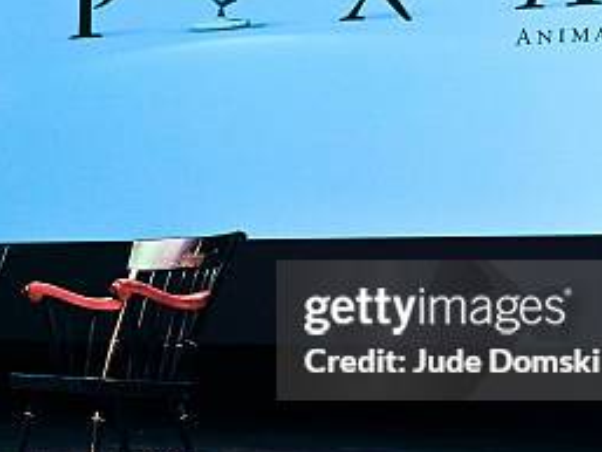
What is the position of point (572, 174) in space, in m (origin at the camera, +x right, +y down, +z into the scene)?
(0.92, -0.18, 6.67)

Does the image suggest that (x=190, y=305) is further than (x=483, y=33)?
No

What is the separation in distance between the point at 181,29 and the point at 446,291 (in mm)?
1414

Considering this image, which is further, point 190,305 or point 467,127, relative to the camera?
point 467,127

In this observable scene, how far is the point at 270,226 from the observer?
280 inches

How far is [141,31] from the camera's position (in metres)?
7.36

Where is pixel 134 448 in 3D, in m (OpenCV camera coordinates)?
(-0.56, 0.75, 6.48)

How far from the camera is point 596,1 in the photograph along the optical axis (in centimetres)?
664

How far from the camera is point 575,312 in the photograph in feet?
22.5

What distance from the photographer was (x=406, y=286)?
7.00 meters

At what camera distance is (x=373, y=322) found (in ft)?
23.5

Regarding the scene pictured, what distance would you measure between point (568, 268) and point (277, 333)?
119 cm

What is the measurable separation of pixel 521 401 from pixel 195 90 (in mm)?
1668

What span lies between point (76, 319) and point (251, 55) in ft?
4.67

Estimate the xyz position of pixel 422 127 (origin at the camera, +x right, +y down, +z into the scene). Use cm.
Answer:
(43, -35, 689)

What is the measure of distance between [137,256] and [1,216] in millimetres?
3228

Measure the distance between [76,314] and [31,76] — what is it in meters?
1.00

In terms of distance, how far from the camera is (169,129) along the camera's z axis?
7294 millimetres

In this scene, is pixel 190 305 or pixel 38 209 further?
pixel 38 209

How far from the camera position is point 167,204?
727 cm

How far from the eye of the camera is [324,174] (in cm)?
704
